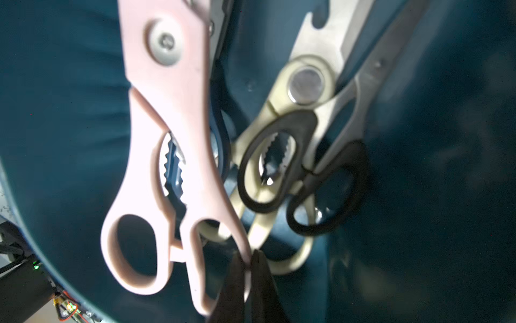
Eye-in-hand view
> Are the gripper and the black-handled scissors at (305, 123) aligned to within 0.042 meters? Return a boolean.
false
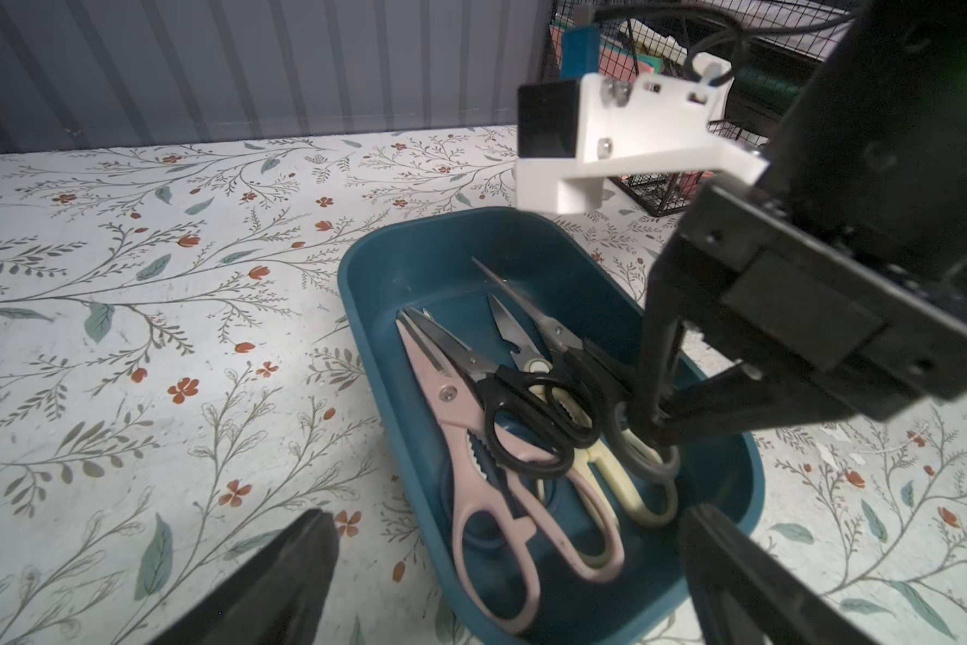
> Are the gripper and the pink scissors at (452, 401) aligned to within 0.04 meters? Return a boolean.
false
